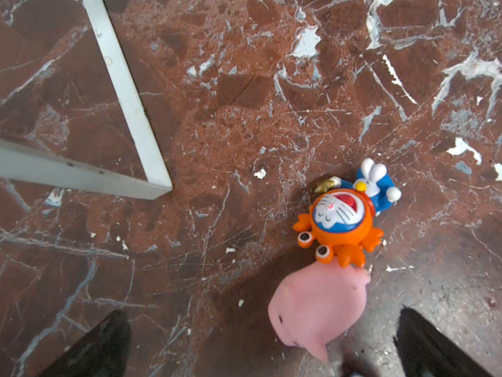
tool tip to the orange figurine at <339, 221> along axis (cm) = 3.6
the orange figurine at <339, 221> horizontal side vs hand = right
